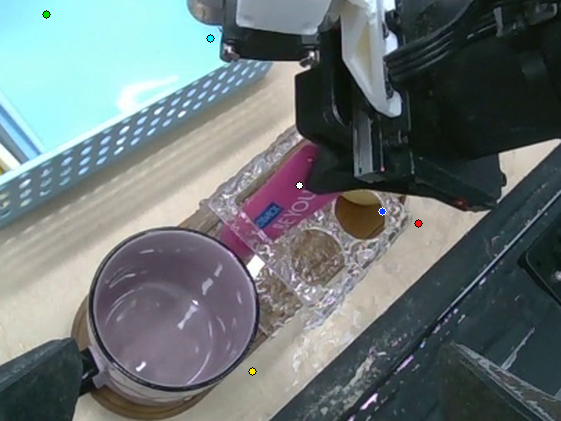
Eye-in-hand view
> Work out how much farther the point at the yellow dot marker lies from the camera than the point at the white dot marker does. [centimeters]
11.1 cm.
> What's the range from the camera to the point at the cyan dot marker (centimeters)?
52.8 cm.
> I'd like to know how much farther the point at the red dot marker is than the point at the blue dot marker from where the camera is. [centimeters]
14.4 cm.
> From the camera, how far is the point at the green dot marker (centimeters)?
48.4 cm.
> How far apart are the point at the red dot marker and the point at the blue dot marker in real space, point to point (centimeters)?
15.5 cm.
